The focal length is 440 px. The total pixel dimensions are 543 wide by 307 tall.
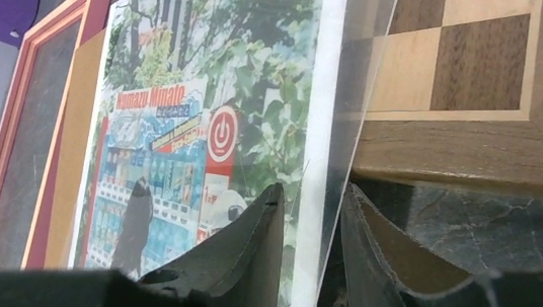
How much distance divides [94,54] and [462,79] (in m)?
0.365

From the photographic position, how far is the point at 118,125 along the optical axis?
0.346 metres

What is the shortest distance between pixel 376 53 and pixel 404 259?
0.105m

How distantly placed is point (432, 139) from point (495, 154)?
2.2 cm

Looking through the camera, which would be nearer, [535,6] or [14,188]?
[535,6]

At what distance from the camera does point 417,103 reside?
0.482ft

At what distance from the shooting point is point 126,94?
342mm

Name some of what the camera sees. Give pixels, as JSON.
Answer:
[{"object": "clear sheet", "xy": [364, 18]}]

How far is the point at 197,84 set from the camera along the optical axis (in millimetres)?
253

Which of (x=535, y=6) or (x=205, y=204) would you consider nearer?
(x=535, y=6)

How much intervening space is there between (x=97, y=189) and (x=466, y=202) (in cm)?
29.4

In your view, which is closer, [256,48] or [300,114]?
[300,114]

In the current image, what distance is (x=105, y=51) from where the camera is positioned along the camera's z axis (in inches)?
15.48

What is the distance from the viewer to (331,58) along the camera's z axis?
6.70 inches

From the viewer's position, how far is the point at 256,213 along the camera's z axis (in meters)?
0.113

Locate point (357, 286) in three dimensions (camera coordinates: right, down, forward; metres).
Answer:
(0.018, 0.028, 0.091)

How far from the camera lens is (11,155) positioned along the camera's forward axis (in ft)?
2.432

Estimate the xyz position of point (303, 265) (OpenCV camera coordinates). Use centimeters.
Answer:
(1.3, 4.3, 17.0)
